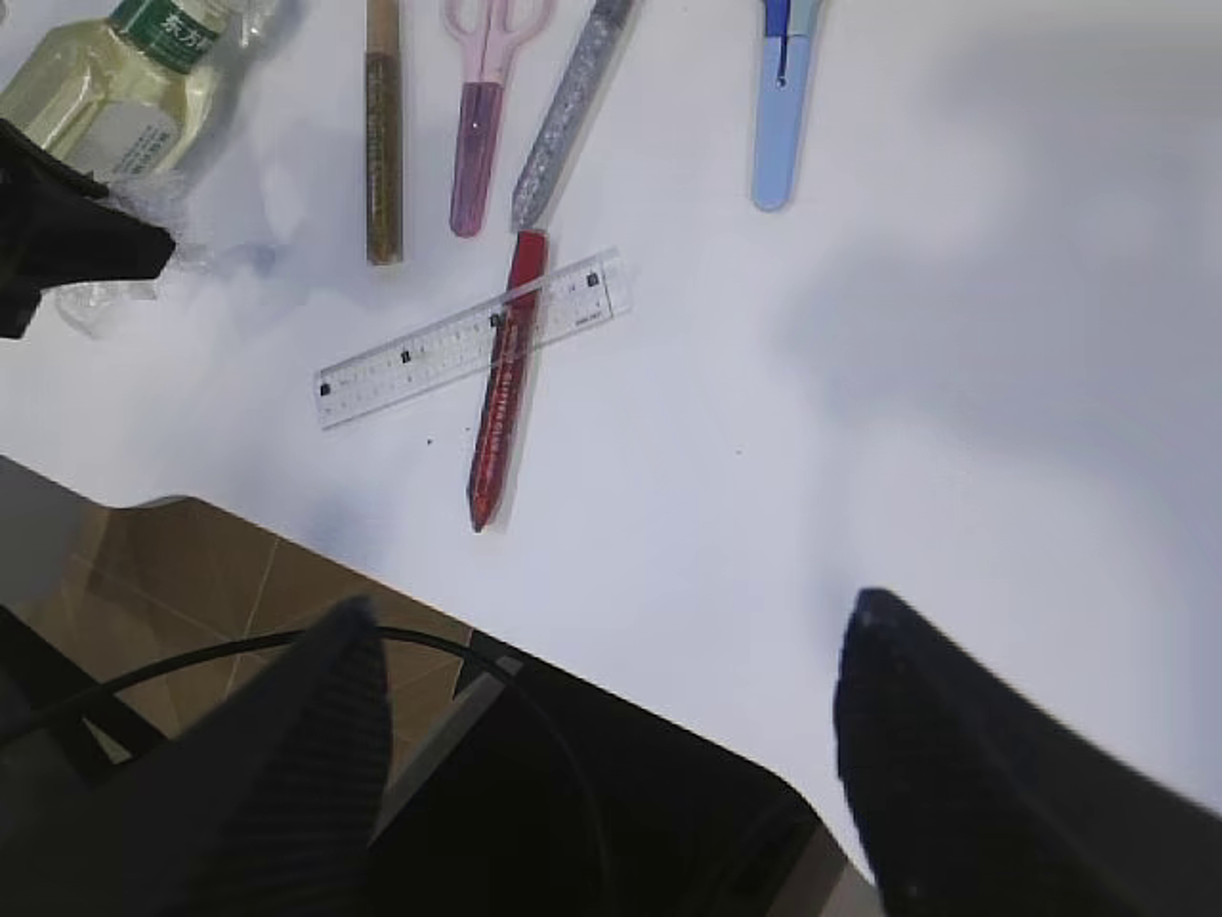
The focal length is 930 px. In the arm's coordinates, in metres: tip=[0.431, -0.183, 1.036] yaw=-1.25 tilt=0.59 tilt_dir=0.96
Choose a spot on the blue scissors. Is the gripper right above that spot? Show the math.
Blue scissors: pixel (783, 65)
Spot straight below the gripper: (836, 508)
Gap right in the image: about -0.018 m
Gap up in the image: about 0.175 m
Image right, in the arm's axes = (cos(yaw), sin(yaw)) = (cos(-1.25), sin(-1.25)) = (0.315, -0.949)
Image up, in the arm's axes = (-sin(yaw), cos(yaw)) = (0.949, 0.315)
Move = gap right * image right + gap up * image up = -0.018 * (0.315, -0.949) + 0.175 * (0.949, 0.315) = (0.160, 0.072) m
Goal = tip + move = (0.431, -0.183) + (0.160, 0.072) = (0.591, -0.111) m
Length of the move = sqrt(0.160^2 + 0.072^2) = 0.175 m
Lined up (within 0.02 m)? 0.175 >= 0.02, so no
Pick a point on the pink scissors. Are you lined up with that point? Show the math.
Pink scissors: pixel (489, 46)
Spot straight below the gripper: (836, 508)
Gap right in the image: about -0.153 m
Gap up in the image: about 0.207 m
Image right, in the arm's axes = (cos(yaw), sin(yaw)) = (cos(-1.25), sin(-1.25)) = (0.315, -0.949)
Image up, in the arm's axes = (-sin(yaw), cos(yaw)) = (0.949, 0.315)
Move = gap right * image right + gap up * image up = -0.153 * (0.315, -0.949) + 0.207 * (0.949, 0.315) = (0.148, 0.210) m
Goal = tip + move = (0.431, -0.183) + (0.148, 0.210) = (0.579, 0.027) m
Length of the move = sqrt(0.148^2 + 0.210^2) = 0.257 m
Lined up (within 0.02 m)? 0.257 >= 0.02, so no
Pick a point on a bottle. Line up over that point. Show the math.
Bottle: pixel (111, 94)
Spot straight below the gripper: (836, 508)
Gap right in the image: about -0.333 m
Gap up in the image: about 0.195 m
Image right, in the arm's axes = (cos(yaw), sin(yaw)) = (cos(-1.25), sin(-1.25)) = (0.315, -0.949)
Image up, in the arm's axes = (-sin(yaw), cos(yaw)) = (0.949, 0.315)
Move = gap right * image right + gap up * image up = -0.333 * (0.315, -0.949) + 0.195 * (0.949, 0.315) = (0.080, 0.377) m
Goal = tip + move = (0.431, -0.183) + (0.080, 0.377) = (0.511, 0.194) m
Length of the move = sqrt(0.080^2 + 0.377^2) = 0.385 m
Lined up before the move (within 0.02 m)? 0.385 >= 0.02, so no
